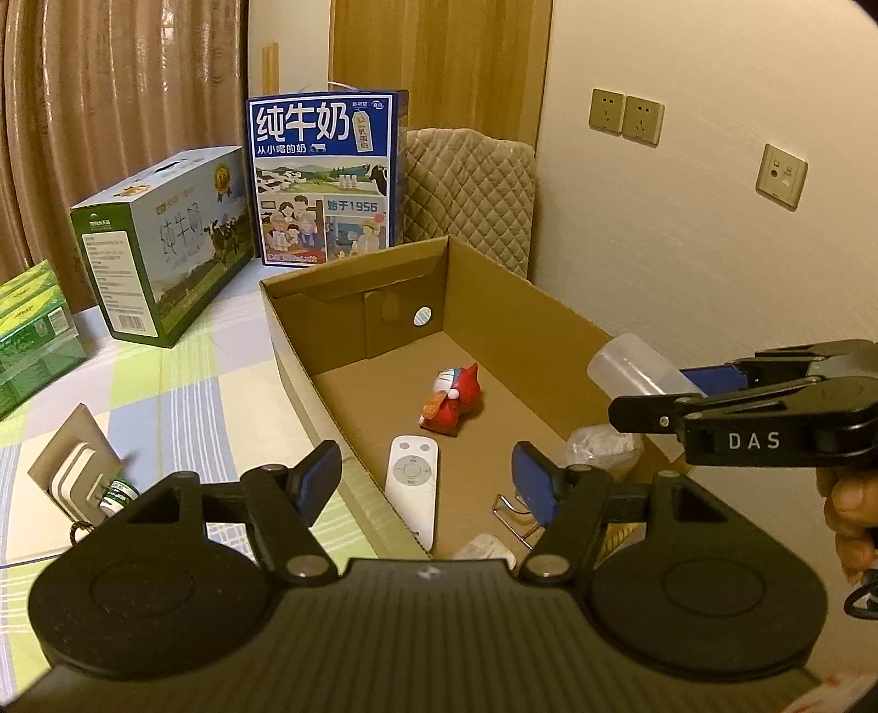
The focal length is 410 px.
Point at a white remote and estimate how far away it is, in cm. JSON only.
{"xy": [412, 466], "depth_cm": 33.2}
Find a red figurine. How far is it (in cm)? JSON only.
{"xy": [455, 389], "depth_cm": 36.5}
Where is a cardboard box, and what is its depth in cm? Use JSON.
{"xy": [163, 238], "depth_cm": 40.8}
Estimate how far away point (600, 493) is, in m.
0.083
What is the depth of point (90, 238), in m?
0.359
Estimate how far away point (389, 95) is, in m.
0.457
